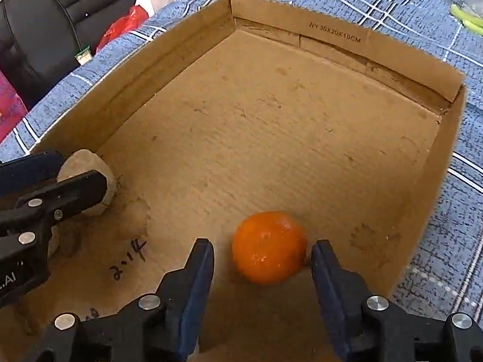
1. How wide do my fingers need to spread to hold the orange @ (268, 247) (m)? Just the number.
0.03
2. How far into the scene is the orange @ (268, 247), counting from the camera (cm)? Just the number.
12
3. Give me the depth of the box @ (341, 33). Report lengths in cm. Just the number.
19
